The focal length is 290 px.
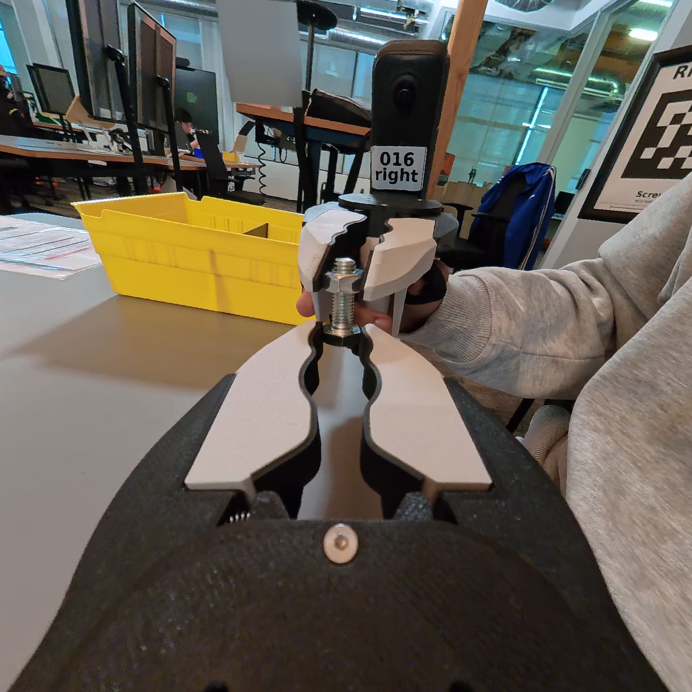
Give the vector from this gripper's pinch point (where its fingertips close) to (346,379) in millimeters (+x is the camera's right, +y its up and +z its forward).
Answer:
(2, -43, 149)

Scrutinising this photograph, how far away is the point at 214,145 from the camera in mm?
3063

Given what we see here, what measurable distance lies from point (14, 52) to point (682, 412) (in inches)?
343.95

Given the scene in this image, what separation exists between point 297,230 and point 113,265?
0.263 meters

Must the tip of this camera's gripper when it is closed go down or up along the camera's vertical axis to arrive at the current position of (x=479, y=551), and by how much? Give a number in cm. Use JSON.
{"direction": "down", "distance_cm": 4.4}

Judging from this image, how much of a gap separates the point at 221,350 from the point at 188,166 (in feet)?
10.698

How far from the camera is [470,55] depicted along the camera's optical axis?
2.054 metres

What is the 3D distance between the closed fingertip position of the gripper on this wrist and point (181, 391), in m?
0.174

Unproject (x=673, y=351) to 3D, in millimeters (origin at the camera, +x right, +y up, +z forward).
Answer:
(218, -3, 193)

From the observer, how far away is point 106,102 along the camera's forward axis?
2.664 feet

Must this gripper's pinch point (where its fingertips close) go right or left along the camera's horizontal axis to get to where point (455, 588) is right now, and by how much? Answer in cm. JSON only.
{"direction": "right", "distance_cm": 1.8}

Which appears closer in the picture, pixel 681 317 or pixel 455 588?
pixel 455 588

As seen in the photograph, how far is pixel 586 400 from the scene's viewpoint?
0.736 feet

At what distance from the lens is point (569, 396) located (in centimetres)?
29.7

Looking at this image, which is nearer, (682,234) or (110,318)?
(682,234)

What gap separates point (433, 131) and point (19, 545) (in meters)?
0.323

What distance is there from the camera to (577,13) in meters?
2.844

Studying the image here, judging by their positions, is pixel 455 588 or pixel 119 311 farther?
pixel 119 311

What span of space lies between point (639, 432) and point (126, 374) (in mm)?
394

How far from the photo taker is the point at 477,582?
45mm

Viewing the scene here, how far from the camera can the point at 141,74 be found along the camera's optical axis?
3.210 feet

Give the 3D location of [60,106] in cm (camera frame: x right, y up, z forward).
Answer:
(-233.0, 195.7, 236.9)

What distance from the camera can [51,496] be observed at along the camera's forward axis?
161 mm

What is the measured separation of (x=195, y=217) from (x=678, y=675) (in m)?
0.660

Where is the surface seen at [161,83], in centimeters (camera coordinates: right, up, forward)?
(-66.4, 94.5, 104.4)

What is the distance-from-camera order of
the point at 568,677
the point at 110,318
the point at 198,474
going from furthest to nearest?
the point at 110,318
the point at 198,474
the point at 568,677

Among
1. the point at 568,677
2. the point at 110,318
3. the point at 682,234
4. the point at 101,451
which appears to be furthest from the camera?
the point at 110,318
